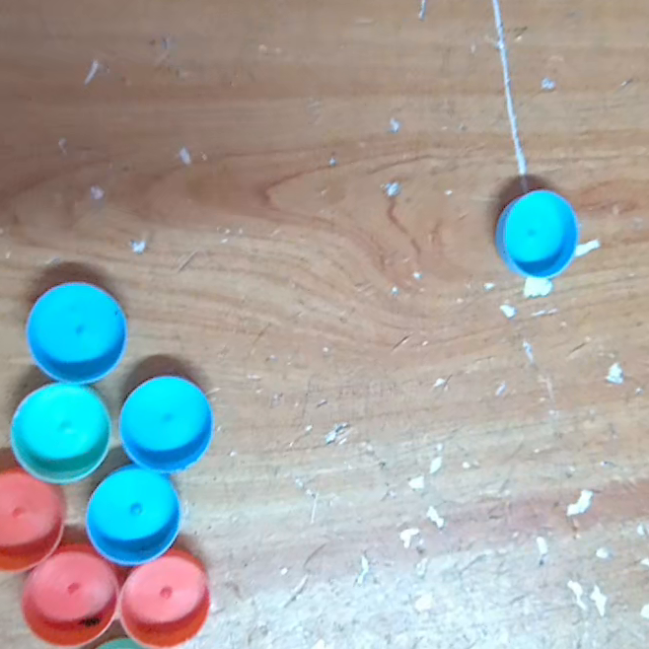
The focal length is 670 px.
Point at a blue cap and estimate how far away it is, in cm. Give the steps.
Pixel: (74, 325)
Opposite edges: (27, 333), (126, 333)
Size in pixels = 126 - 27 = 99 px
Actual size ≈ 2.7 cm
Depth = focal length × actual size / size in pixels = 670 × 2.7 / 99 = 18.3 cm
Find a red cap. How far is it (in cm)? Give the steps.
Pixel: (15, 507)
Opposite edges: (13, 471), (13, 571)
Size in pixels = 571 - 471 = 100 px
Actual size ≈ 2.7 cm
Depth = focal length × actual size / size in pixels = 670 × 2.7 / 100 = 18.1 cm
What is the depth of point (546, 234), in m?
0.221
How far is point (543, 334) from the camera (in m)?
0.226
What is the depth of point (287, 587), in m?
0.213
